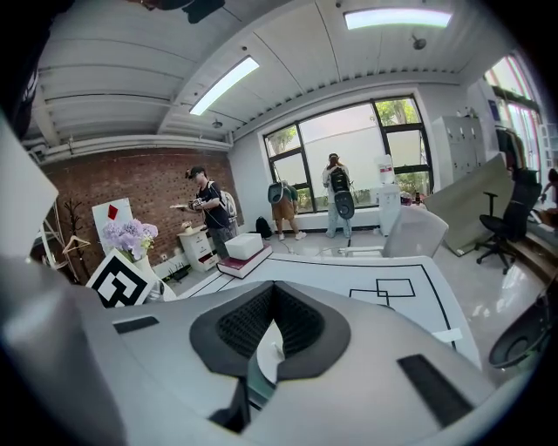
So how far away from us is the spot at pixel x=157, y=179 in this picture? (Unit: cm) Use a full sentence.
The camera is separated from the spot at pixel x=157, y=179 by 197 centimeters.
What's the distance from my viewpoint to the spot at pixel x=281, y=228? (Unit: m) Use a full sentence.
The distance between the lens and the spot at pixel x=281, y=228 is 2.87 meters.
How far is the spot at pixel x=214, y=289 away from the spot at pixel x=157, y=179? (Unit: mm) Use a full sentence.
The spot at pixel x=157, y=179 lies at a distance from the spot at pixel x=214, y=289 of about 2802 millimeters.
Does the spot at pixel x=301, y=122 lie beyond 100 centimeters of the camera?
Yep
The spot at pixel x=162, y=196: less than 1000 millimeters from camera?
Nope
